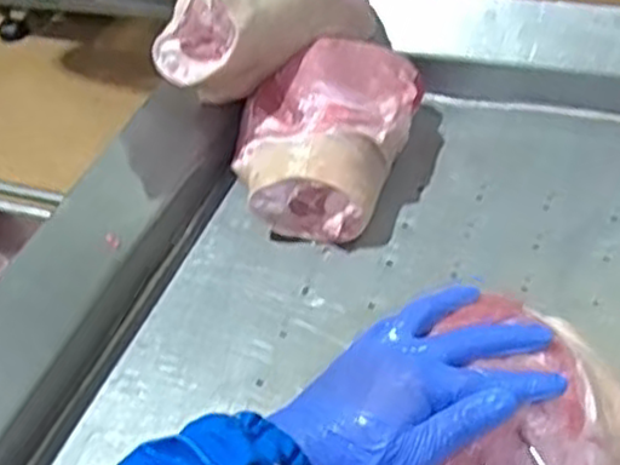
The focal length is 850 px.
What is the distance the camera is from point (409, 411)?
464 millimetres

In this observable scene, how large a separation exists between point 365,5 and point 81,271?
422 mm

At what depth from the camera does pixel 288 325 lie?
74.0 cm

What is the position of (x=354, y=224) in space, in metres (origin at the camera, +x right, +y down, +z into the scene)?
(0.041, -0.007, 0.781)

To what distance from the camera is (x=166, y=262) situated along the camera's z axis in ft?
2.630

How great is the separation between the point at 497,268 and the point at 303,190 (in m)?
0.190

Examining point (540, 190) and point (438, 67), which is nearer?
point (540, 190)

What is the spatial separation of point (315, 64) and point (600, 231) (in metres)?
0.308

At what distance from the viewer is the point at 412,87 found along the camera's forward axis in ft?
2.818

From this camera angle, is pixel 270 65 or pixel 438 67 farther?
pixel 438 67

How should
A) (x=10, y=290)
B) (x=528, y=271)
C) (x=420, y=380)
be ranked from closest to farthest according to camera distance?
(x=420, y=380)
(x=10, y=290)
(x=528, y=271)

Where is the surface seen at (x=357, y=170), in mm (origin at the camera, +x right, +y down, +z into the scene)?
(44, -58, 784)

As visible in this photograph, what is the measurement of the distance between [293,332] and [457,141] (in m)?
0.291

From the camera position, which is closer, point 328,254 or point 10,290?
point 10,290

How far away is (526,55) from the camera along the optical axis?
0.889 m

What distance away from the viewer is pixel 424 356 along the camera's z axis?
1.605 ft

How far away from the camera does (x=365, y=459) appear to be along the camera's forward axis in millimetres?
452

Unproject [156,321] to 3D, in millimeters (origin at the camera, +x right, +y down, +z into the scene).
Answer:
(-136, 79, 762)

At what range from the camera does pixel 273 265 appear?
0.792 meters

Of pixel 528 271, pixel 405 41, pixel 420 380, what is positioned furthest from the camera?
pixel 405 41

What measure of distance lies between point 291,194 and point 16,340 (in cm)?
26.7

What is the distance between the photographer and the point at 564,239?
2.531 feet

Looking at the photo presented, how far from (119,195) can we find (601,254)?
43.6 centimetres
